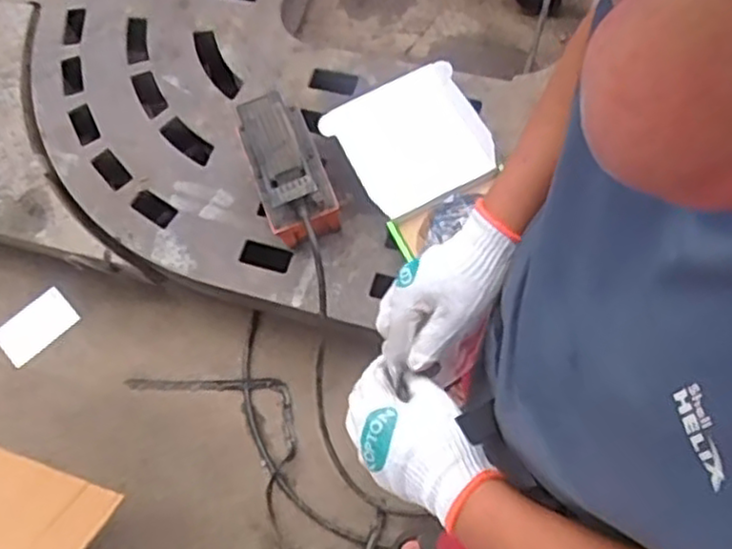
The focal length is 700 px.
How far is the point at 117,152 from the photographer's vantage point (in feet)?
5.175

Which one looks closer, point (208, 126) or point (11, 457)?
point (11, 457)

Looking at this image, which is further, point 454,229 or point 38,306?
point 38,306

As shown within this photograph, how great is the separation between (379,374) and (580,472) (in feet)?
0.661

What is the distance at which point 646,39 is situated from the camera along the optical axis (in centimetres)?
8.8

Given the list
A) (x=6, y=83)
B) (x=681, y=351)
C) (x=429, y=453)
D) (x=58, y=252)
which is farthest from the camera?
(x=6, y=83)

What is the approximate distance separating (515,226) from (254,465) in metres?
1.083

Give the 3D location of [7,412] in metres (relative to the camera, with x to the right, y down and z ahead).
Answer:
(-0.779, 0.299, 1.547)

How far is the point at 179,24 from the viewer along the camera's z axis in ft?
5.514

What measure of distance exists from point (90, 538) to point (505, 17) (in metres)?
1.519

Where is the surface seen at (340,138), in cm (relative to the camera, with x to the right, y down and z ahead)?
(-5.1, -27.8, 144.1)

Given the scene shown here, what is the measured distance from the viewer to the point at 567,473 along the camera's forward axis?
1.482ft

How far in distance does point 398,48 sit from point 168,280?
2.695ft

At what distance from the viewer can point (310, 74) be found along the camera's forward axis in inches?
61.21

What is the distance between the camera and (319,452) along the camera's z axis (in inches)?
58.39

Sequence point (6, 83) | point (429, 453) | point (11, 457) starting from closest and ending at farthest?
point (429, 453)
point (11, 457)
point (6, 83)

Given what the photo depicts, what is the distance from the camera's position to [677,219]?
1.078 ft

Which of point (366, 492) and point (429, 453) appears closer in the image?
point (429, 453)

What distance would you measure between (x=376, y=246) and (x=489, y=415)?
910 millimetres

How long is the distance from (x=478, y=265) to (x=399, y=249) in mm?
788

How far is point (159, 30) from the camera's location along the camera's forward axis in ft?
5.529

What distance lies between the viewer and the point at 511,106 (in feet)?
4.822

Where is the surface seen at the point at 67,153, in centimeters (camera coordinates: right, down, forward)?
(-66.4, -26.8, 158.1)
